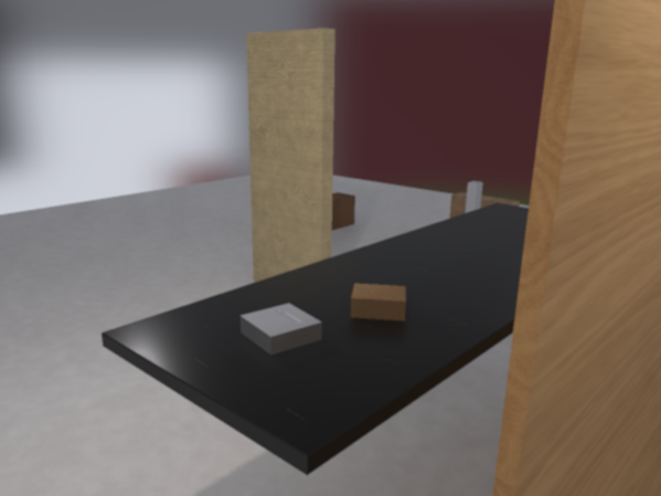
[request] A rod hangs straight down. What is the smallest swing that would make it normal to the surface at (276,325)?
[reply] 0 degrees.
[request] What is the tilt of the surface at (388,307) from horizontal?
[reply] 90 degrees.
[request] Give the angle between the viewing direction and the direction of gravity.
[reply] 73 degrees.
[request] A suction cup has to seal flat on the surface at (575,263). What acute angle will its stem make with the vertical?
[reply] 90 degrees.
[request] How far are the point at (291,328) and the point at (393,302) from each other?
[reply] 0.22 meters.
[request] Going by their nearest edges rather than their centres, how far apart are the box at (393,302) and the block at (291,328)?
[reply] 0.10 meters.
